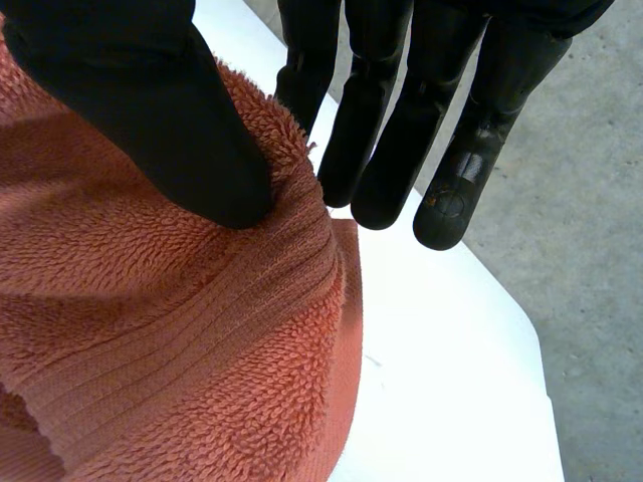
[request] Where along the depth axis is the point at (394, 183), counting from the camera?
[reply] ~0.127 m.
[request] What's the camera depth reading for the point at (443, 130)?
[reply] ~0.587 m.
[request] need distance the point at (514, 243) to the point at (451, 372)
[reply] ~0.324 m.
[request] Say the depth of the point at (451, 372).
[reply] ~0.361 m.
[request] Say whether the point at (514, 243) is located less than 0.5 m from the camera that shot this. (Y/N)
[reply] N.
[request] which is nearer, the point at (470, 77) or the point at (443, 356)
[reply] The point at (443, 356).
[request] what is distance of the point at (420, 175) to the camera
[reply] ~0.625 m.
